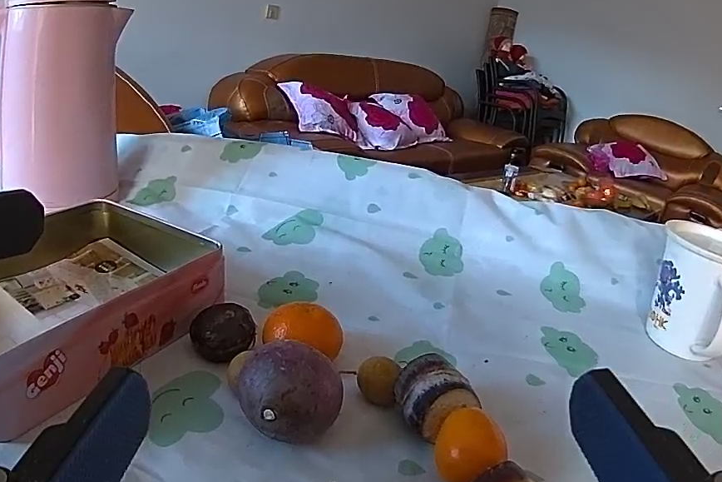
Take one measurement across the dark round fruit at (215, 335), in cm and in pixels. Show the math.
True size ≈ 4.1 cm
Edges: (194, 350), (250, 313)
Size in pixels = √((250 - 194)² + (350 - 313)²) = 67 px
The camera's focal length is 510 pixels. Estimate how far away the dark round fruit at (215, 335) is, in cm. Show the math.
Depth = focal length × true size / size in pixels = 510 × 4.1 / 67 = 31.2 cm
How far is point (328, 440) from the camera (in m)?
0.244
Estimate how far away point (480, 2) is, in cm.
429.4
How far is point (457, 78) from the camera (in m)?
4.359
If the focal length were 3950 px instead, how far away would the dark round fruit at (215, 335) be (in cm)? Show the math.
Depth = focal length × true size / size in pixels = 3950 × 4.1 / 67 = 241.7 cm
